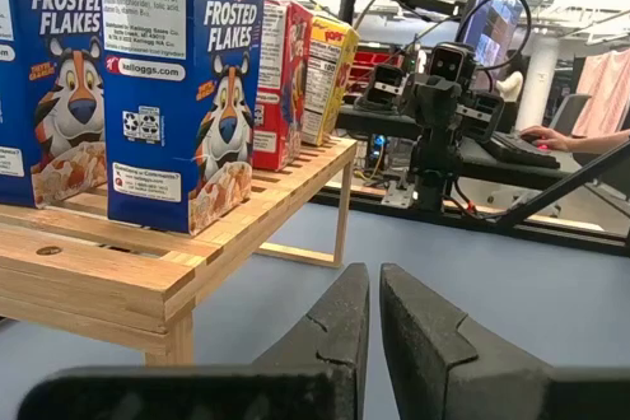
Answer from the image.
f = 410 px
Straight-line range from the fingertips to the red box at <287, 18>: two hundred thirty-two millimetres.
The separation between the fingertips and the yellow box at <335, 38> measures three hundred thirty-four millimetres.
